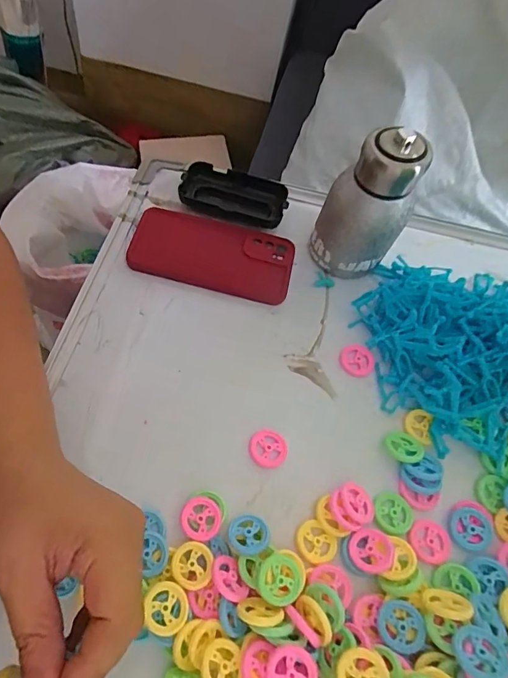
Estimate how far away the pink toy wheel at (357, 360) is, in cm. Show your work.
Edge pixels: (338, 360), (375, 360)
Actual size ≈ 3.3 cm
Size in pixels = 375 - 338 = 37 px
Focal length ≈ 430 px
Distance = focal length · actual size / size in pixels = 430 · 3.3 / 37 = 38.4 cm
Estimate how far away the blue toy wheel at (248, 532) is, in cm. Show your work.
Edge pixels: (226, 535), (270, 536)
Actual size ≈ 3.1 cm
Size in pixels = √((270 - 226)² + (536 - 535)²) = 44 px
Distance = focal length · actual size / size in pixels = 430 · 3.1 / 44 = 30.3 cm
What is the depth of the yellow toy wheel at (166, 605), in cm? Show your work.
Edge pixels: (165, 580), (165, 637)
Actual size ≈ 3.8 cm
Size in pixels = 637 - 580 = 57 px
Distance = focal length · actual size / size in pixels = 430 · 3.8 / 57 = 28.7 cm
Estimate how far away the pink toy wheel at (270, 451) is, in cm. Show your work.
Edge pixels: (267, 429), (267, 468)
Actual size ≈ 3.2 cm
Size in pixels = 468 - 429 = 39 px
Distance = focal length · actual size / size in pixels = 430 · 3.2 / 39 = 35.3 cm
